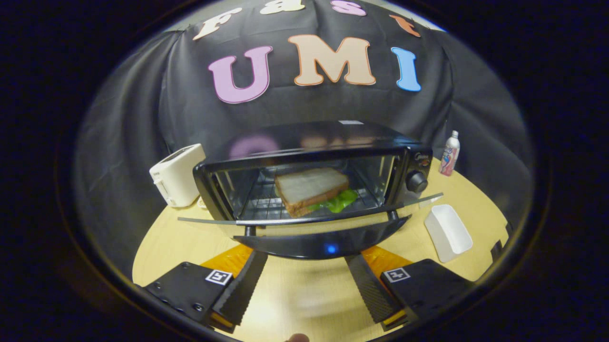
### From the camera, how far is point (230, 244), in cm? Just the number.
25.2

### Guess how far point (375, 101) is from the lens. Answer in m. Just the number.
0.579

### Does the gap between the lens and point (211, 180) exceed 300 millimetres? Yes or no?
no

